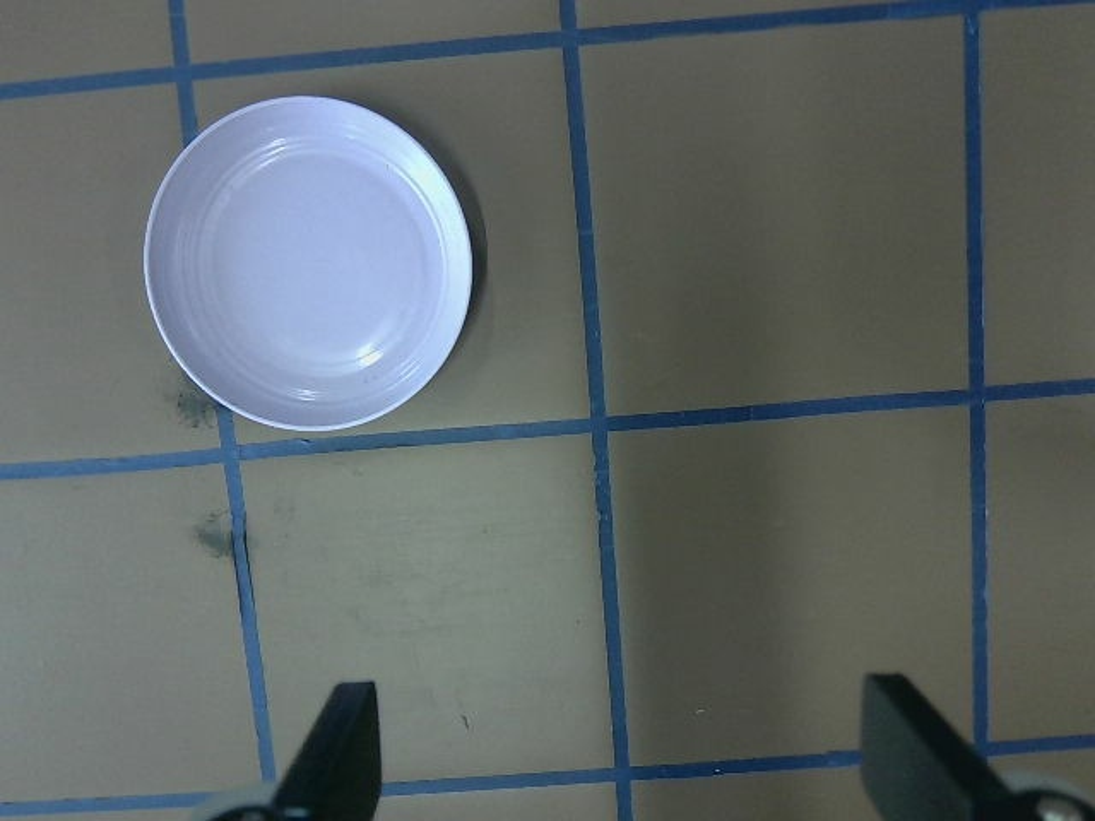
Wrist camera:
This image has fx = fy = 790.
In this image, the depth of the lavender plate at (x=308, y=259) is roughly 49.6 centimeters.
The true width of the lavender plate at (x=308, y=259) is 19.8 centimeters.
